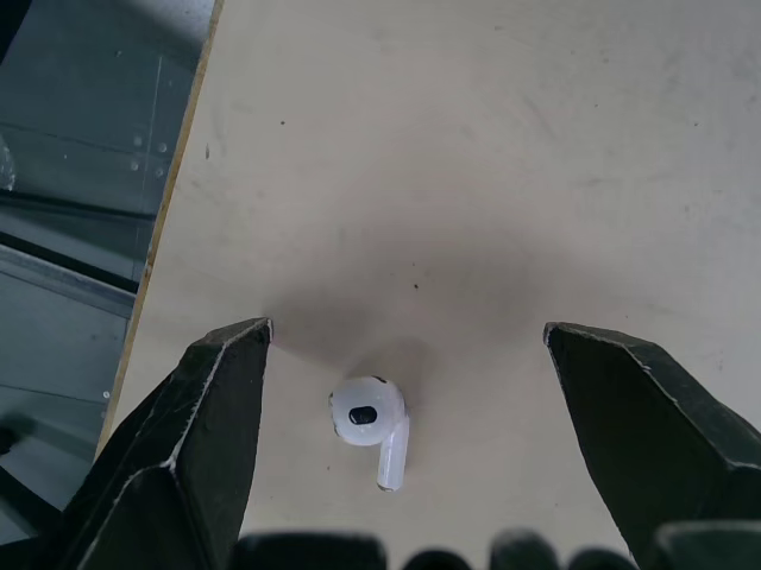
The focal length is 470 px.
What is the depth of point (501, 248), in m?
0.106
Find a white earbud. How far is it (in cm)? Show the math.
Position in the image: (369, 409)
Edges: (362, 378), (386, 490)
Size in pixels = √((386 − 362)² + (490 − 378)²) = 115 px
Physical size ≈ 2.7 cm
Depth = focal length × physical size / size in pixels = 470 × 2.7 / 115 = 11.0 cm
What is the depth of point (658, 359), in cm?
7.3
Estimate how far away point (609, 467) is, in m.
0.080
